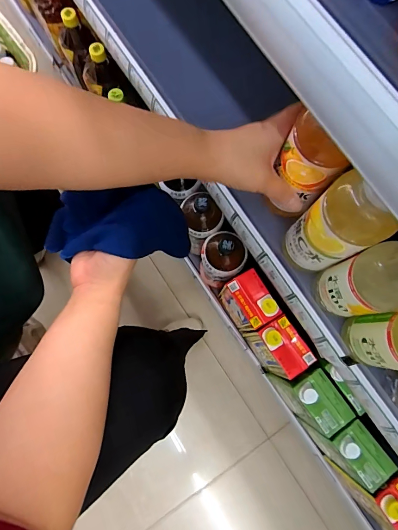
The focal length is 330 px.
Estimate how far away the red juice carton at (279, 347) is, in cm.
63.1
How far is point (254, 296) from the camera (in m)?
0.615
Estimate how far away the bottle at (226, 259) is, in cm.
64.8
